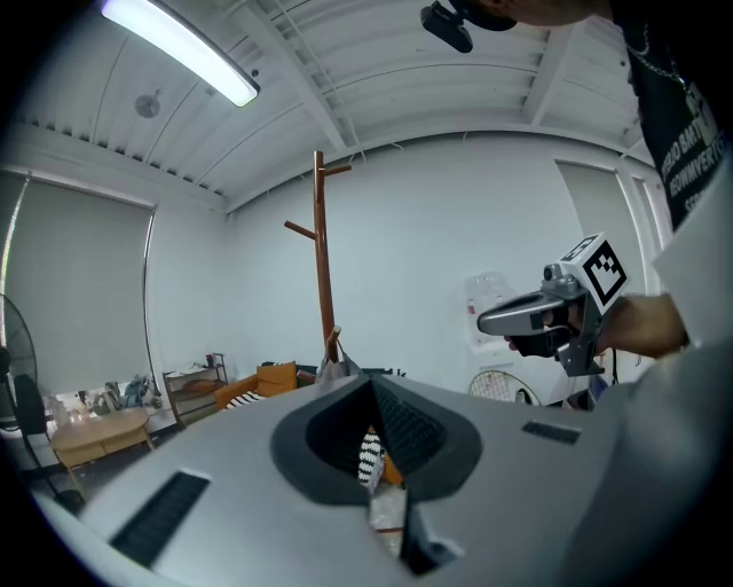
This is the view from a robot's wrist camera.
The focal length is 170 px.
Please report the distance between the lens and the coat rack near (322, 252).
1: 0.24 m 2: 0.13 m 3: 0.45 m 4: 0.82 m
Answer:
3
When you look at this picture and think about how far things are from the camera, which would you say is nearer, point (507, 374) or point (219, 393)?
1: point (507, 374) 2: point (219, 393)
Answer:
1
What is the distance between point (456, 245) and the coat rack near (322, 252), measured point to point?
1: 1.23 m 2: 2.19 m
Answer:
1
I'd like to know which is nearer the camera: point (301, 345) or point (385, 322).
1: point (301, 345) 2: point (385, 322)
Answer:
2
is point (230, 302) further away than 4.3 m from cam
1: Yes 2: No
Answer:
2
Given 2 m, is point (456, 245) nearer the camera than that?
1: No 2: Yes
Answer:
2
